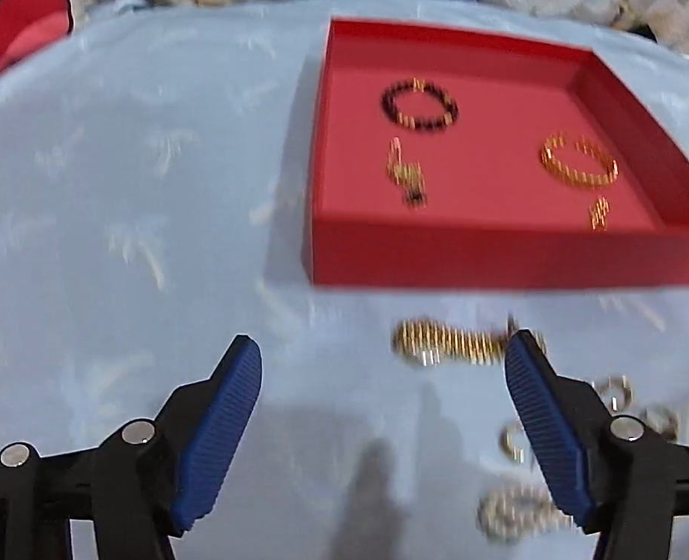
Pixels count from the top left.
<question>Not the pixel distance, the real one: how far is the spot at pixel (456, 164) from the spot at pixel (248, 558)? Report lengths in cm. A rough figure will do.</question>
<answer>26 cm</answer>
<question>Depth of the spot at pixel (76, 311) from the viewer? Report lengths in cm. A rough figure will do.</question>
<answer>20 cm</answer>
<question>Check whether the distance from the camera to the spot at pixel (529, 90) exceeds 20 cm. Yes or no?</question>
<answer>Yes</answer>
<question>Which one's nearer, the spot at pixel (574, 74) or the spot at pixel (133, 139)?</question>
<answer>The spot at pixel (133, 139)</answer>
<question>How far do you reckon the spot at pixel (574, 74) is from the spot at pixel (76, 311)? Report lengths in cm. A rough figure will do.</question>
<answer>43 cm</answer>
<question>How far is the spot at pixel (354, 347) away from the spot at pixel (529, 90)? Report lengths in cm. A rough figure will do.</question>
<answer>30 cm</answer>
